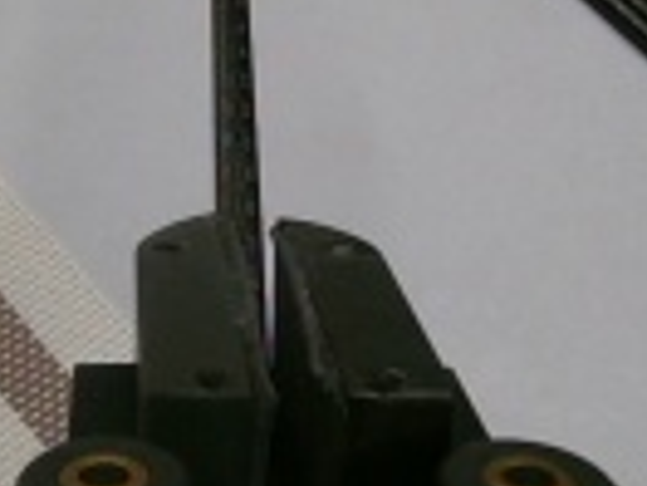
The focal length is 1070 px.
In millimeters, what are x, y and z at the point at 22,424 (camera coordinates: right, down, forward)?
(-51, 30, 173)

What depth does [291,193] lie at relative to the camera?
0.692ft

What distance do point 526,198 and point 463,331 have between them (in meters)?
0.04

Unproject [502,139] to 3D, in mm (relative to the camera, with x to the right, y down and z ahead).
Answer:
(36, -21, 232)

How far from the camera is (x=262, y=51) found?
0.741 ft

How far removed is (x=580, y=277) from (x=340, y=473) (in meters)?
0.15

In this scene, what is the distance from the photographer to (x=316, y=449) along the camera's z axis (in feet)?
0.27

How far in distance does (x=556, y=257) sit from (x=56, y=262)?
3.90 inches

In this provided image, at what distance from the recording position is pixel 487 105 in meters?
0.24

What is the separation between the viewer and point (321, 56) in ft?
0.75

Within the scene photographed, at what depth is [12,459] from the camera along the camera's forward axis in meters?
0.17

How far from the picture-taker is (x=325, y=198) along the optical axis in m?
0.21

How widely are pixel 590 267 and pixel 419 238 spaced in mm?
35

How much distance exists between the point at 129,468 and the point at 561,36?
0.20m

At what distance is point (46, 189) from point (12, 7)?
44 mm

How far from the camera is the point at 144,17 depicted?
8.73 inches

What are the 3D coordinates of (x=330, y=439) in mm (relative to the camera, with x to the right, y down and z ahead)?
(0, 14, 78)

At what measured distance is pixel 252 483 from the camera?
0.08 meters
